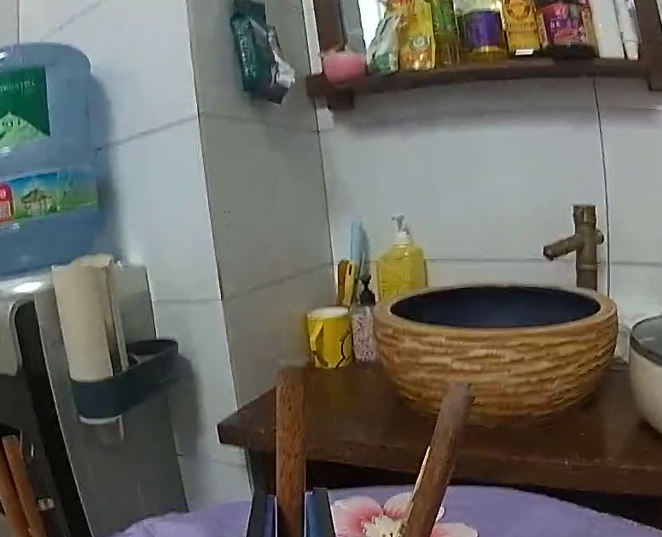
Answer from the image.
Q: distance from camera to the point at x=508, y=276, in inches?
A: 40 in from the camera.
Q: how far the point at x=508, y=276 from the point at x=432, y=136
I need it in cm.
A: approx 32 cm
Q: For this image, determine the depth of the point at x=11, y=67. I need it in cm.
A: The camera is 67 cm from the point at x=11, y=67.
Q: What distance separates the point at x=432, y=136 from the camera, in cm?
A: About 105 cm.
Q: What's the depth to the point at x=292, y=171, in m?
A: It's 1.03 m away.
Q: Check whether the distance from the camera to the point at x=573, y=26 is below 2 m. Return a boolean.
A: true
